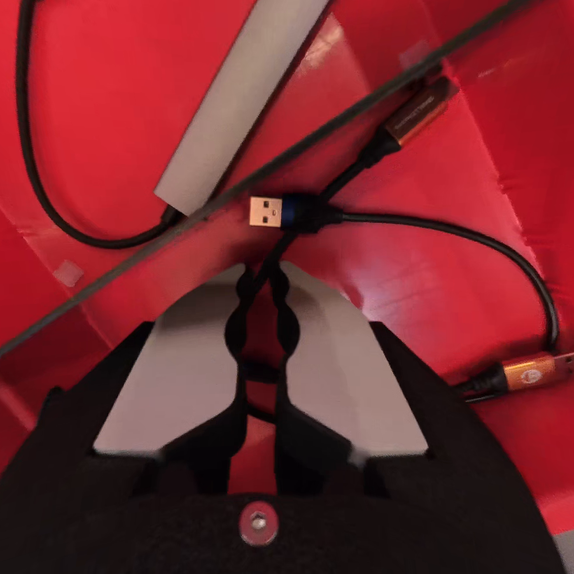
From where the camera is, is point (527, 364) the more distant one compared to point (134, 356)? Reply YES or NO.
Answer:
YES
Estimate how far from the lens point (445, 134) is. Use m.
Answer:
0.129 m
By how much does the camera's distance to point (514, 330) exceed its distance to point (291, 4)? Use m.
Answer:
0.040 m
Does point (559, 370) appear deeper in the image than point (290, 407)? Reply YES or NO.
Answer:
YES
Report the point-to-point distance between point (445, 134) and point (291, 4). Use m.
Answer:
0.070 m
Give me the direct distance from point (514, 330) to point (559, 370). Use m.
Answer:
0.021 m
